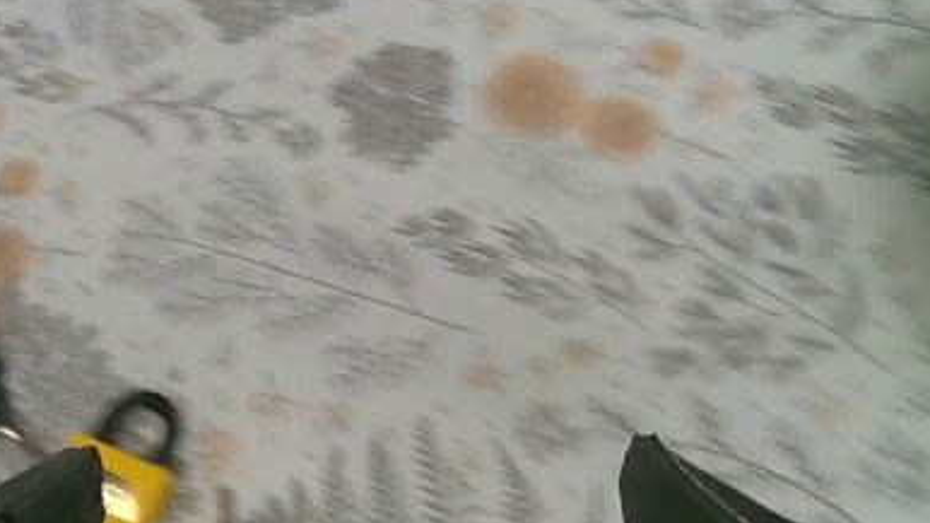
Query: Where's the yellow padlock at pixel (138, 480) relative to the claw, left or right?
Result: left
